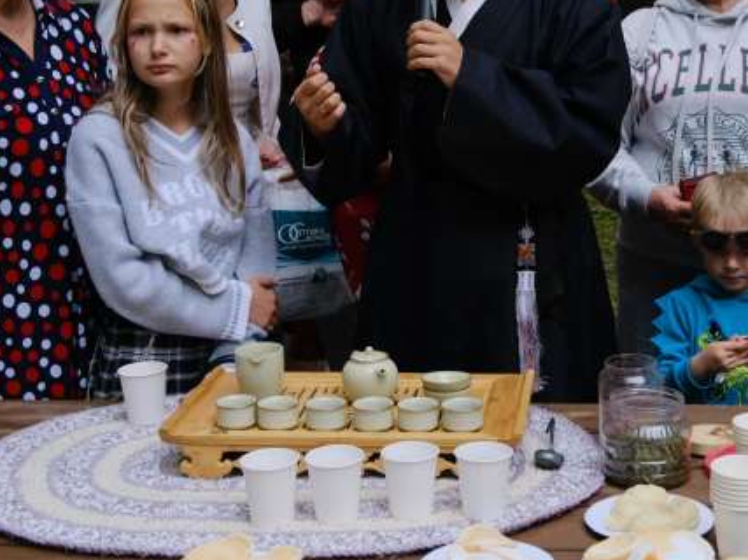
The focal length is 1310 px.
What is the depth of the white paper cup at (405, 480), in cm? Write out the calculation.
Edge pixels: (410, 439), (410, 520)
Physical size ≈ 11.8 cm
Apparent size = 520 - 439 = 81 px
Depth = focal length · physical size / apparent size = 1310 · 11.8 / 81 = 190.8 cm
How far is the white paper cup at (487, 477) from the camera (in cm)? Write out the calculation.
Edge pixels: (484, 440), (484, 524)
Physical size ≈ 12.2 cm
Apparent size = 524 - 440 = 84 px
Depth = focal length · physical size / apparent size = 1310 · 12.2 / 84 = 190.3 cm
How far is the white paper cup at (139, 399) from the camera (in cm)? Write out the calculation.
Edge pixels: (146, 359), (146, 428)
Physical size ≈ 12.2 cm
Apparent size = 428 - 359 = 69 px
Depth = focal length · physical size / apparent size = 1310 · 12.2 / 69 = 231.6 cm
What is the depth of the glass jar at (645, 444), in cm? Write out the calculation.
Edge pixels: (644, 387), (644, 484)
Physical size ≈ 15.4 cm
Apparent size = 484 - 387 = 97 px
Depth = focal length · physical size / apparent size = 1310 · 15.4 / 97 = 208.0 cm
